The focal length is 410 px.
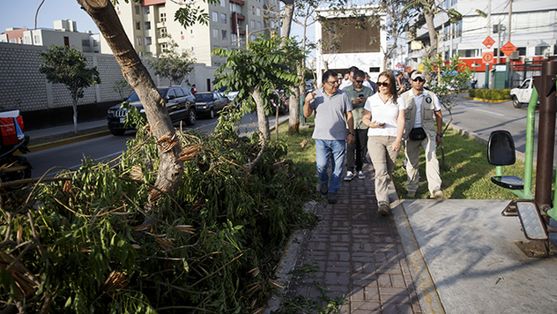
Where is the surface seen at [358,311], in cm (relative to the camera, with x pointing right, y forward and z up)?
(64, 326, -124)

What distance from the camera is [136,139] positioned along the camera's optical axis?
4833mm

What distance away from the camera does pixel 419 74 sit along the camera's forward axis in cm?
634

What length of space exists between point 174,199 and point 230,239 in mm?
646

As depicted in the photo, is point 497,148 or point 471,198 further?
point 471,198

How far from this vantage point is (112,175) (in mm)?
2832

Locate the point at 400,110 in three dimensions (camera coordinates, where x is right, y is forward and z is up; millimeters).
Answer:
(1676, 5576, 635)

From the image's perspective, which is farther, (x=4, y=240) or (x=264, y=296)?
(x=264, y=296)

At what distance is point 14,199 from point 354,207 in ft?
14.0

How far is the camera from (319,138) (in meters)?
6.07

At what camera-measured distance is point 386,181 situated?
551 cm

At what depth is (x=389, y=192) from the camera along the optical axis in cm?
635

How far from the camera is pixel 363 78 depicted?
23.8 ft

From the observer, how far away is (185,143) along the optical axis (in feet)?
14.3

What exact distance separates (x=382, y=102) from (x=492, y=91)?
26.0 metres

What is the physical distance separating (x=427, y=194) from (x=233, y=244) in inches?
170

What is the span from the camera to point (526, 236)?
3.98 m

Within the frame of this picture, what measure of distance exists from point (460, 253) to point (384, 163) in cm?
169

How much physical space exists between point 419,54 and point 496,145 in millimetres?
70156

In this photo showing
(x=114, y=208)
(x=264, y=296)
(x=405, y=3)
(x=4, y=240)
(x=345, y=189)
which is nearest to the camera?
(x=4, y=240)

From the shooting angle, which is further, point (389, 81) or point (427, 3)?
point (427, 3)

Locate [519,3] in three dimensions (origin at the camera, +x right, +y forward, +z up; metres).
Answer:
(29.11, 48.98, 18.57)

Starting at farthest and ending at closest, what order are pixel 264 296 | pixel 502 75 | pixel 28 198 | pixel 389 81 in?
pixel 502 75 > pixel 389 81 > pixel 264 296 > pixel 28 198
